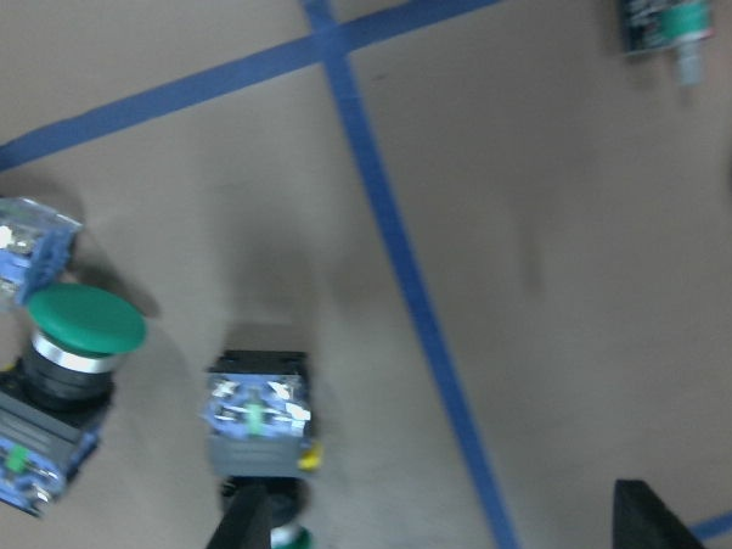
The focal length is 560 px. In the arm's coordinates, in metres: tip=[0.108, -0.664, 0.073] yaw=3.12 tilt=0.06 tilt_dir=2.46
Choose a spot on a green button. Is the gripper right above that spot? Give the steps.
Green button: pixel (88, 319)
Where the gripper would land: (415, 406)
Gap right in the picture ≈ -0.113 m
Gap up in the picture ≈ 0.047 m
Picture right, in the arm's axes = (cos(yaw), sin(yaw)) = (cos(3.12), sin(3.12)) = (-1.000, 0.022)
Picture up, in the arm's axes = (-sin(yaw), cos(yaw)) = (-0.022, -1.000)
Move = gap right * picture right + gap up * picture up = -0.113 * (-1.000, 0.022) + 0.047 * (-0.022, -1.000) = (0.112, -0.049) m
Goal = tip + move = (0.108, -0.664) + (0.112, -0.049) = (0.220, -0.713) m
Length of the move = sqrt(0.112^2 + (-0.049)^2) = 0.122 m
Lined up (within 0.02 m)? 0.122 >= 0.02, so no
